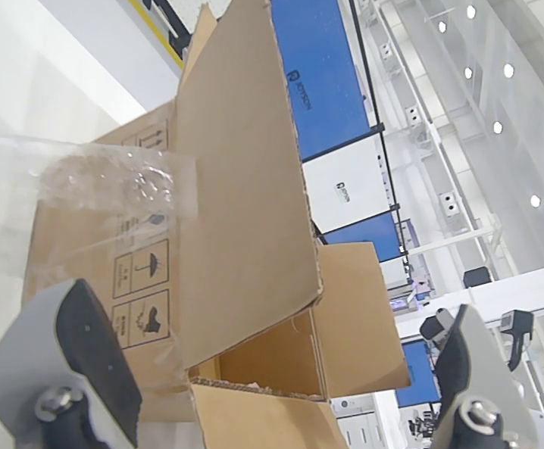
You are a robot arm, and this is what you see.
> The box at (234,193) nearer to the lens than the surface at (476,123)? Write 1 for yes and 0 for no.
1
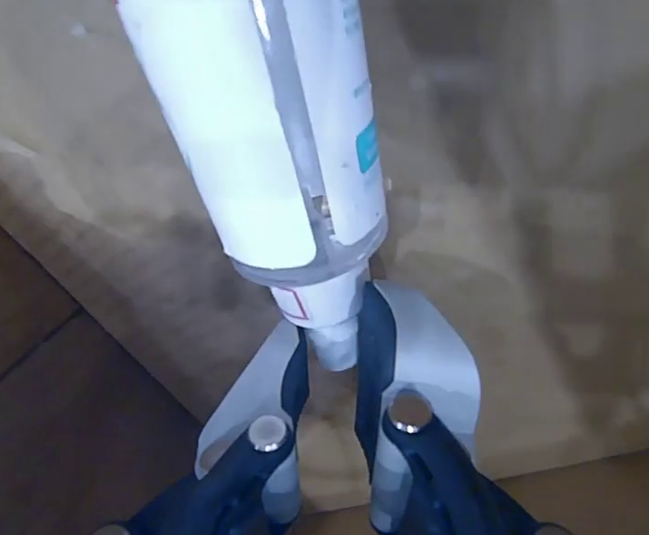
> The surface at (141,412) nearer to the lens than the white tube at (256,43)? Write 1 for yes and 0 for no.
0
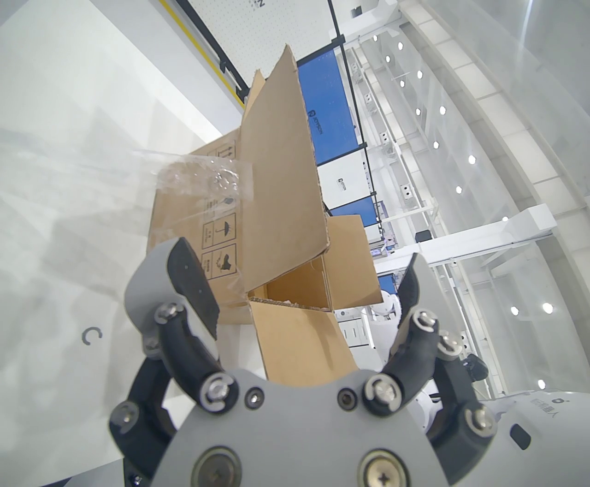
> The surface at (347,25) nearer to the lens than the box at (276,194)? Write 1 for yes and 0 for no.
0
